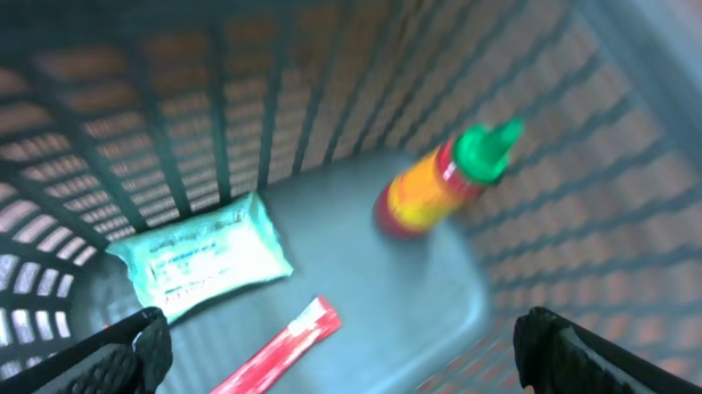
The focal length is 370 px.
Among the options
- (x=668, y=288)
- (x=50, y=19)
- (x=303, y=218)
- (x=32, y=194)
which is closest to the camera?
(x=50, y=19)

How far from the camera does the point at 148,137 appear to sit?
0.21 m

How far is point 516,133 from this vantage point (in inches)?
9.55

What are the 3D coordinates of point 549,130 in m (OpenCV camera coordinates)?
(0.157, -0.053, 0.292)

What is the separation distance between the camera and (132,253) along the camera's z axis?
0.946 ft

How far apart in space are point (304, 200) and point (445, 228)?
0.514ft

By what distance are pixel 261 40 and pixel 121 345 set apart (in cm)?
15.8

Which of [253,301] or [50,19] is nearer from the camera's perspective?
[50,19]

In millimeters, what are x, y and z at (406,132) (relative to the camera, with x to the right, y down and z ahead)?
(59, -69, 398)

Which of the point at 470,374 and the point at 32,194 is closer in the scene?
the point at 32,194

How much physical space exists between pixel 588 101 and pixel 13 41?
31.8cm

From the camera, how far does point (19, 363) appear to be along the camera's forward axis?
0.671 feet

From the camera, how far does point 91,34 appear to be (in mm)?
140

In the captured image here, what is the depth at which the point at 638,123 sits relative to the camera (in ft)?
0.79

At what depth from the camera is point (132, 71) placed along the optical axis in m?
0.16

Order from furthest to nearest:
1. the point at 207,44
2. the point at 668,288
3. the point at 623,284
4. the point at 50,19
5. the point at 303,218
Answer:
the point at 303,218, the point at 623,284, the point at 668,288, the point at 207,44, the point at 50,19

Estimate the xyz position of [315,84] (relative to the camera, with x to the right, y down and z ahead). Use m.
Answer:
(-0.024, -0.076, 0.250)

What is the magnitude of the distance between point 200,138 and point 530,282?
314mm

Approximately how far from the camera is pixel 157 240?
0.967ft

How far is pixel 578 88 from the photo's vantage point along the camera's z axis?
0.26m

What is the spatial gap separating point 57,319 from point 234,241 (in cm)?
13.1

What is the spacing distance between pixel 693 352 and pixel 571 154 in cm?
14.5

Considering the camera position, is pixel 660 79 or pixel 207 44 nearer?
pixel 207 44
